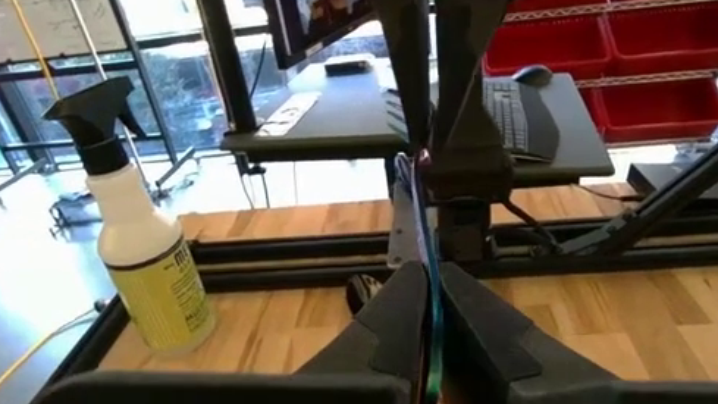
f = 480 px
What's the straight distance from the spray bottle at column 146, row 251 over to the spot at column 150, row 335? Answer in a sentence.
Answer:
It's about 9.1cm.
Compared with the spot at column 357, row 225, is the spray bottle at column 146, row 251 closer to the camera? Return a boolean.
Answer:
true
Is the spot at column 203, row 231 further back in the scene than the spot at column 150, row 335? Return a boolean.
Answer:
true
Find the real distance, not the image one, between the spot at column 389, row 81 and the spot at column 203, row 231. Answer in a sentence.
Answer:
It's about 75.1cm.
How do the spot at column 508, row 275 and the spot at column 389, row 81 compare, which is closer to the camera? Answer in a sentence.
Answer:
The nearer one is the spot at column 508, row 275.
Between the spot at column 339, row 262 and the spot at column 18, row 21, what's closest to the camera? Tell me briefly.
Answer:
Going with the spot at column 339, row 262.
